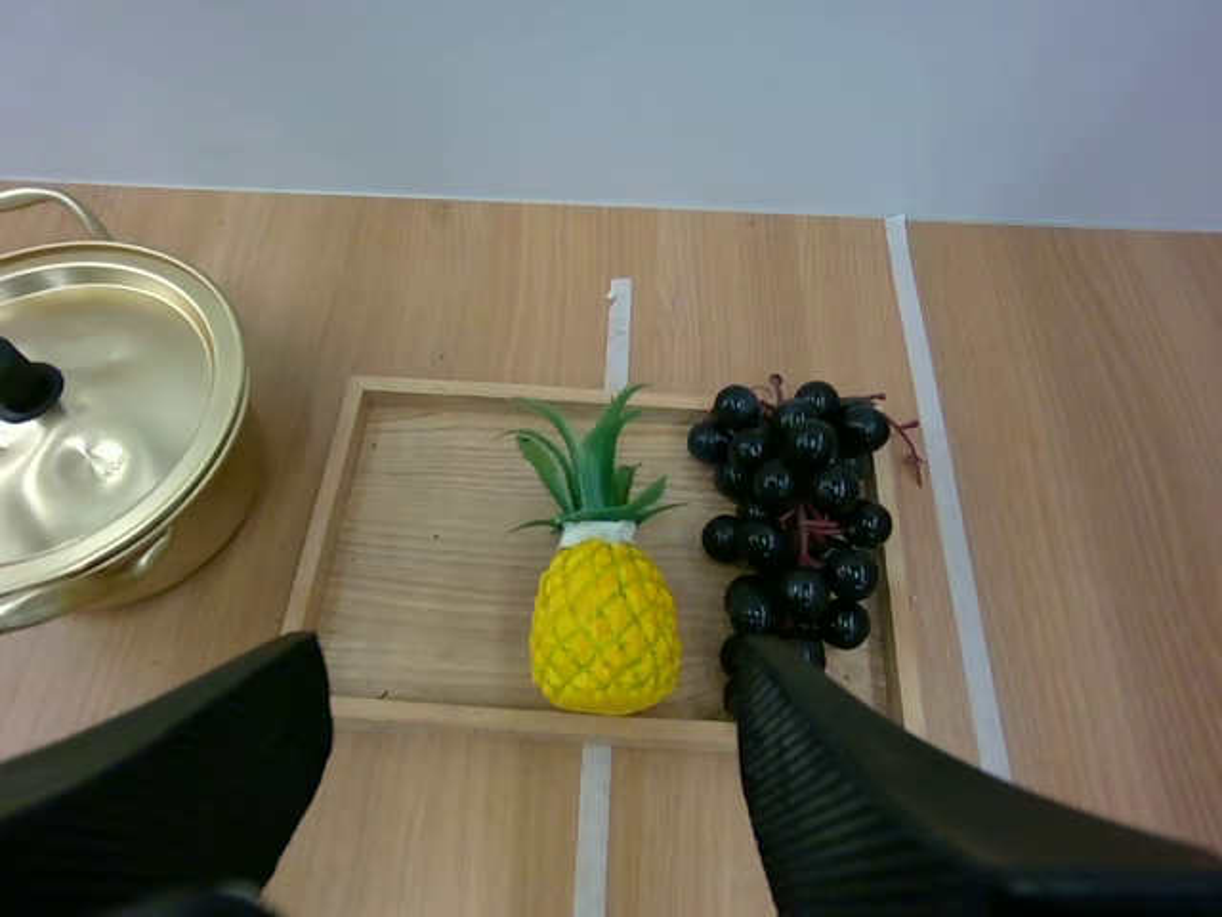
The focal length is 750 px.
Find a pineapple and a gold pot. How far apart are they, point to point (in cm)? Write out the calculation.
Pineapple: at (604, 625), depth ≈ 26.3 cm
Gold pot: at (128, 457), depth ≈ 28.7 cm
Gap across the image ≈ 19.5 cm
Depth gap = 28.7 - 26.3 = 2.4 cm
Distance = √(gap across the image² + depth gap²) = √(19.5² + 2.4²) = 19.6 cm
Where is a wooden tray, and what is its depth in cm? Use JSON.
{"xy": [413, 587], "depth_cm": 32.9}
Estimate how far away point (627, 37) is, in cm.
35.6
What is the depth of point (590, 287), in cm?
42.0
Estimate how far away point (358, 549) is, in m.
0.337
